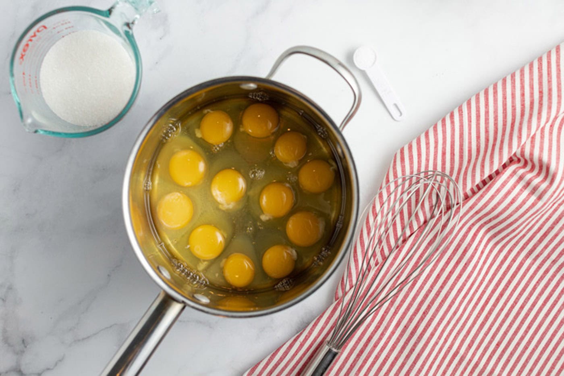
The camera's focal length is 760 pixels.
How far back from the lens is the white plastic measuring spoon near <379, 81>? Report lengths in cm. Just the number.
84.7
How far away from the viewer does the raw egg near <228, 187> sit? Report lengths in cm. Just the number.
81.0
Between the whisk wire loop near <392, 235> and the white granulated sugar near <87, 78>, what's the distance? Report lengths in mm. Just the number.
373
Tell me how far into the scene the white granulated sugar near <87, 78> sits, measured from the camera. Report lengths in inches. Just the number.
31.4
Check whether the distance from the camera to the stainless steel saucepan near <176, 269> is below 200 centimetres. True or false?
true
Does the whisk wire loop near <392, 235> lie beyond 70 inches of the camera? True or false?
false
